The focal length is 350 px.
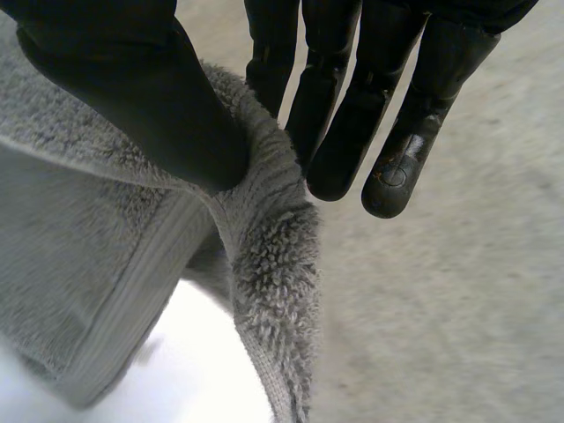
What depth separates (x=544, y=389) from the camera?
1.661ft

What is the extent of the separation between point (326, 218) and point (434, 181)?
0.20 meters

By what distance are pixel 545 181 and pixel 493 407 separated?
14.05 inches

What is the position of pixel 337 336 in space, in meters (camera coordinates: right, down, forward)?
(0.105, 0.230, 0.625)

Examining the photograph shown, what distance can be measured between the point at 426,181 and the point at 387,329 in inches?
10.36

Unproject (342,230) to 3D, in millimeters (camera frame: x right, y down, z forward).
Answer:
(116, 40, 637)

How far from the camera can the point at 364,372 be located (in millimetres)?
602

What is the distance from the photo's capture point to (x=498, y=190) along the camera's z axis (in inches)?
21.70

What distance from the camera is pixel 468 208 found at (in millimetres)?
565

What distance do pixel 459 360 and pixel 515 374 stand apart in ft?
0.25

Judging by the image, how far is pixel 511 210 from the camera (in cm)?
54.2

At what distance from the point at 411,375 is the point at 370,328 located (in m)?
0.10

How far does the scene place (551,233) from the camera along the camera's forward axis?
0.52 meters

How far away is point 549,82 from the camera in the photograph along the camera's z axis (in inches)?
21.16

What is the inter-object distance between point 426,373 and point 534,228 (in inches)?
11.26

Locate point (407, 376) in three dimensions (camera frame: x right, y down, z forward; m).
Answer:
(0.215, 0.281, 0.576)

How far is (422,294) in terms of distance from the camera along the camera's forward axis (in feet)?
1.90

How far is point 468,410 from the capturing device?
0.54 meters
